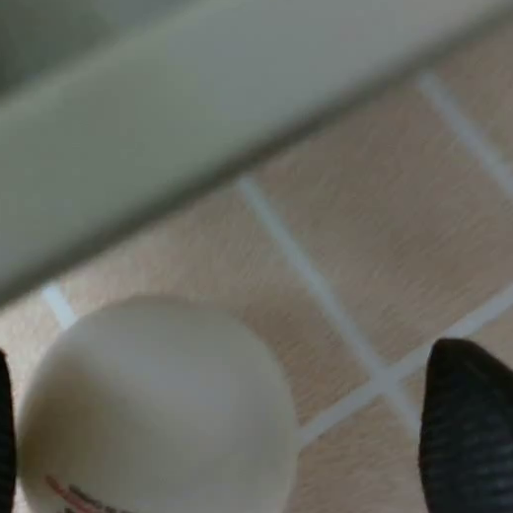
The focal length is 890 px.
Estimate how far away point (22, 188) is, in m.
0.068
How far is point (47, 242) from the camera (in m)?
0.067
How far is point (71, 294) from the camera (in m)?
0.155
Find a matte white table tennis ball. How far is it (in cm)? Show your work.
Location: (155, 424)
Edge pixels: (23, 405), (293, 405)
Size in the image = 293 - 23 = 270 px
Actual size ≈ 3.6 cm
Depth = focal length * actual size / size in the image = 890 * 3.6 / 270 = 11.9 cm
